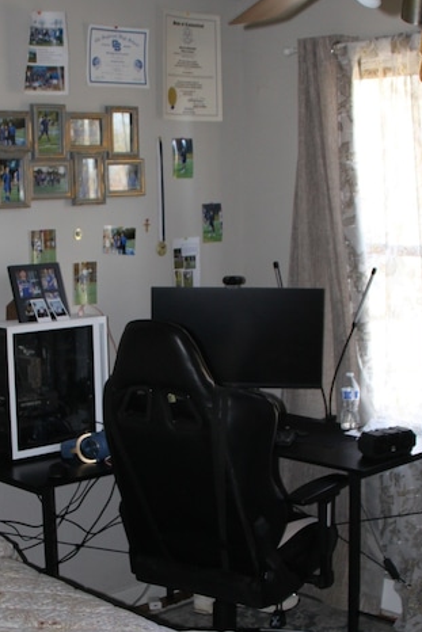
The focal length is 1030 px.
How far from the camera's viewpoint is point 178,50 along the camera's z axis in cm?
412

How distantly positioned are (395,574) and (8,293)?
1727 mm

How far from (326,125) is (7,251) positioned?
126cm

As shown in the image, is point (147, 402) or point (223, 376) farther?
point (223, 376)

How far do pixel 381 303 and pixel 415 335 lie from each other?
18 cm

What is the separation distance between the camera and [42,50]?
3.71m

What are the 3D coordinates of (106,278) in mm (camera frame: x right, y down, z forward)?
(-405, -143, 4002)

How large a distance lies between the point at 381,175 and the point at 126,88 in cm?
103

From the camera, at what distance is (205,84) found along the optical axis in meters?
4.21

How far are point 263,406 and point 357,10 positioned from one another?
1.78 meters

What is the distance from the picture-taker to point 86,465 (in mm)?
3366

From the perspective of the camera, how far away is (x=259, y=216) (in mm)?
4342

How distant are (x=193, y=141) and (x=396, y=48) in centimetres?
94

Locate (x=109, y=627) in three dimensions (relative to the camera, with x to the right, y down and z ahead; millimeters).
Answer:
(-242, 742, 2426)

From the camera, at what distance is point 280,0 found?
2.19m

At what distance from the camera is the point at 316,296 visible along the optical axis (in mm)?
3712

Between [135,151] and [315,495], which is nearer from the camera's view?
[315,495]

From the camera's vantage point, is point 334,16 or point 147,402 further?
point 334,16

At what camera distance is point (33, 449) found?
3.52 metres

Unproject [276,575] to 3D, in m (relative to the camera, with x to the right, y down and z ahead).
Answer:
(0.19, 0.77, 3.04)

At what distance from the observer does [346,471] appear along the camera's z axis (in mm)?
3262
